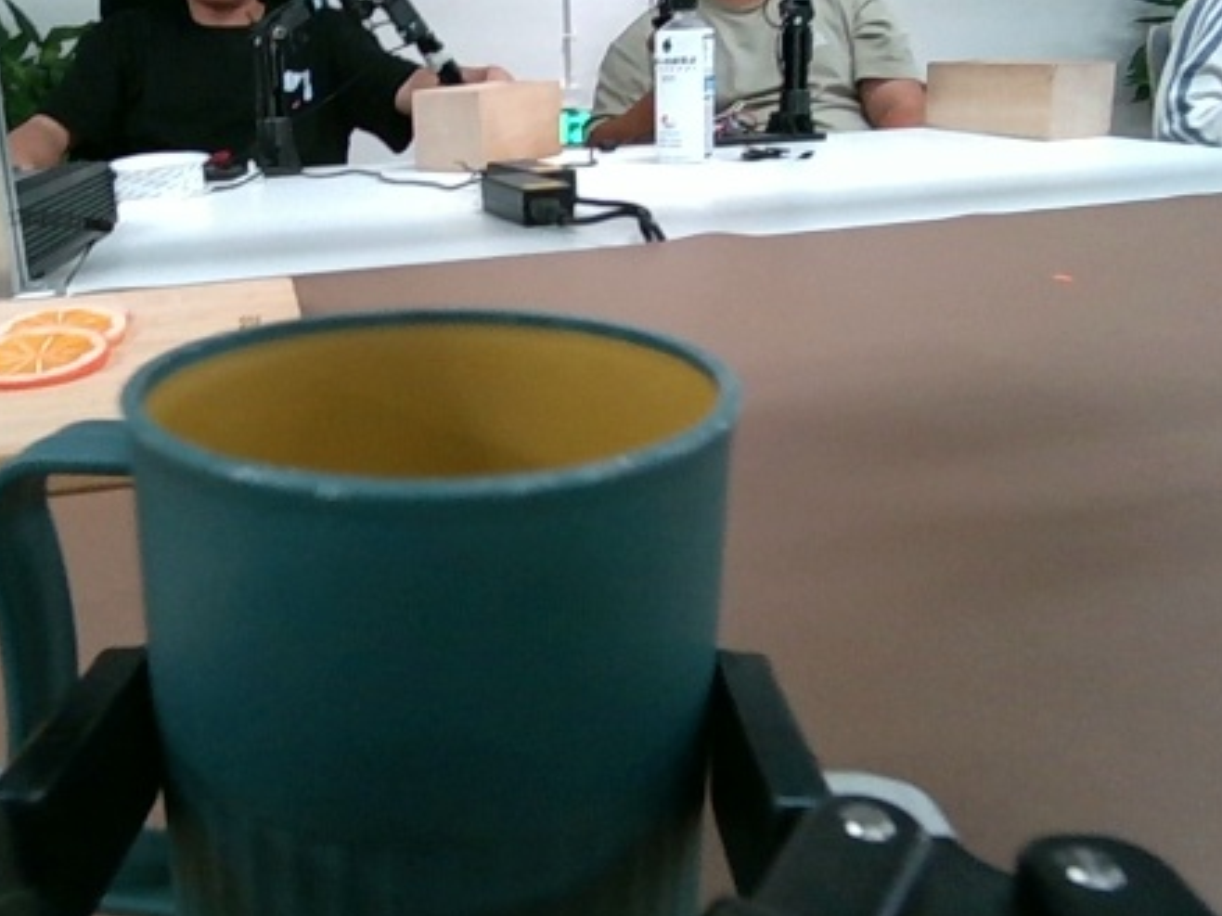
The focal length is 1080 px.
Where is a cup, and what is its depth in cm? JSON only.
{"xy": [432, 530], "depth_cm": 10.7}
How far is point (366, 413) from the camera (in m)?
0.17
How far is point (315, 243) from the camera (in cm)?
81.6
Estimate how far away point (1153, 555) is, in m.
0.29
